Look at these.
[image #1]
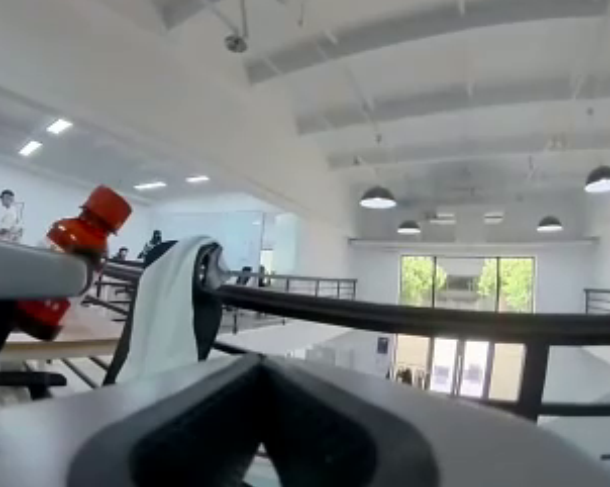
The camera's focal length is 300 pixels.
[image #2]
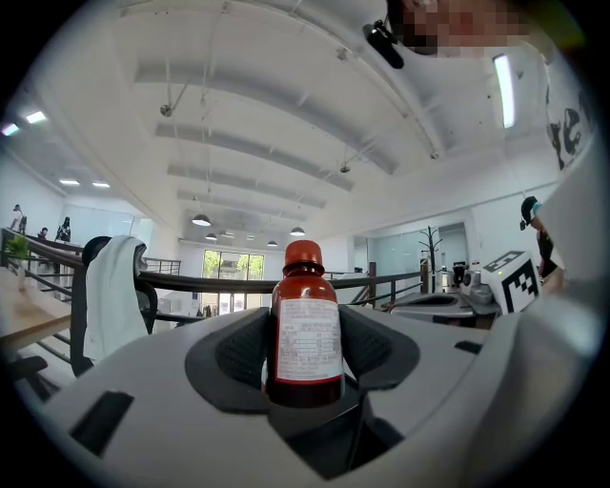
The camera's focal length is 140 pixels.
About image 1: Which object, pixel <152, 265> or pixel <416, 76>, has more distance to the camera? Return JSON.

{"value": "pixel <416, 76>"}

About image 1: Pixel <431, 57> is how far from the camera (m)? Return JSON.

{"value_m": 3.23}

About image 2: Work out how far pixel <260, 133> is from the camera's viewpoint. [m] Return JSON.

{"value_m": 2.59}

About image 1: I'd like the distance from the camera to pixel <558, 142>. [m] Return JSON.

{"value_m": 4.03}

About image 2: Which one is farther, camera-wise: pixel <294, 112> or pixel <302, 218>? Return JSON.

{"value": "pixel <302, 218>"}

